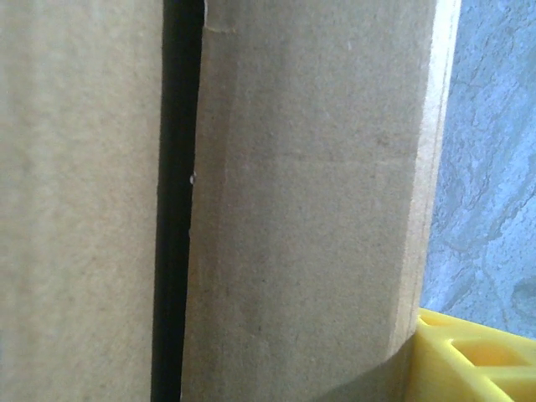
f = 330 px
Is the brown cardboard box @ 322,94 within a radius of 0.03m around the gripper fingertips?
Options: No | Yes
No
